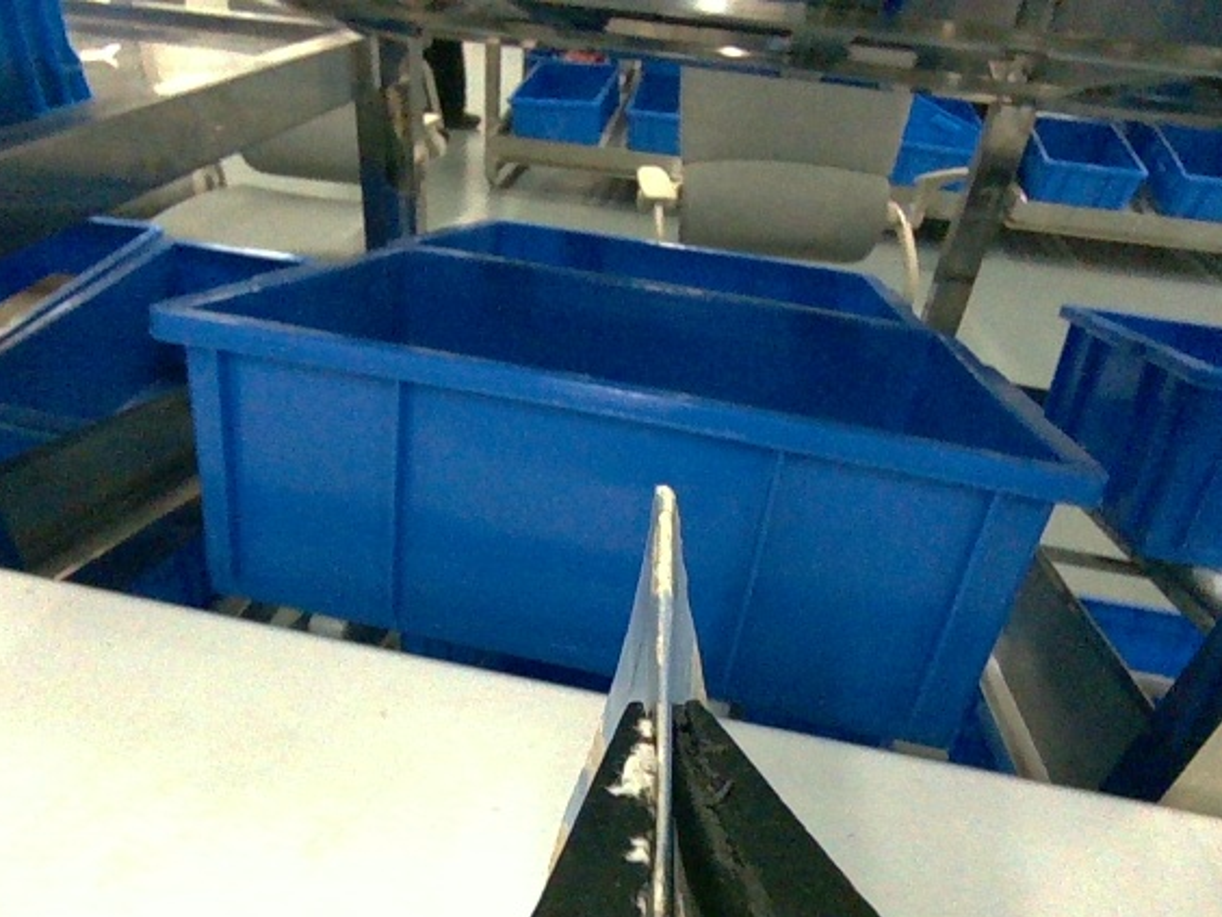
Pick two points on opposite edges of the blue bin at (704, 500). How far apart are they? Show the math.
Actual size ≈ 42.6 cm
Opposite edges: (196, 413), (1028, 557)
Apparent size = √((1028 − 196)² + (557 − 413)²) = 844 px
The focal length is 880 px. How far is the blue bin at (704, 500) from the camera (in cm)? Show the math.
Depth = focal length × actual size ÷ apparent size = 880 × 42.6 ÷ 844 = 44.4 cm
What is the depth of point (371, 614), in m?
0.496
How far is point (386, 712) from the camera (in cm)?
39.1
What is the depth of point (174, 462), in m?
0.684
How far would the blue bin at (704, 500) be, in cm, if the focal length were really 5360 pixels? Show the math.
Depth = focal length × actual size ÷ apparent size = 5360 × 42.6 ÷ 844 = 270.5 cm
